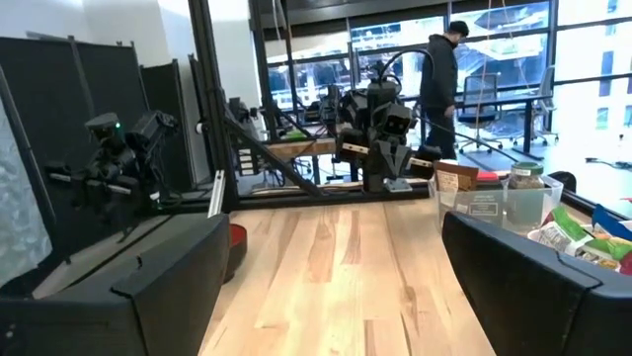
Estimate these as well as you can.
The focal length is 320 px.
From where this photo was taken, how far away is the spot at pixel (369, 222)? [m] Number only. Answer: 0.649
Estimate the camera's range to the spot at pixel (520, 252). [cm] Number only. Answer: 7.4
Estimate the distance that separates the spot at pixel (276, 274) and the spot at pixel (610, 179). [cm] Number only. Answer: 389.6
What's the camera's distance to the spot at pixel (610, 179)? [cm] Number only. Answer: 307.0
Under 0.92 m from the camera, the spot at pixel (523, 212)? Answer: Yes
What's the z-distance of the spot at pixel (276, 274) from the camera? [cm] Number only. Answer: 49.5
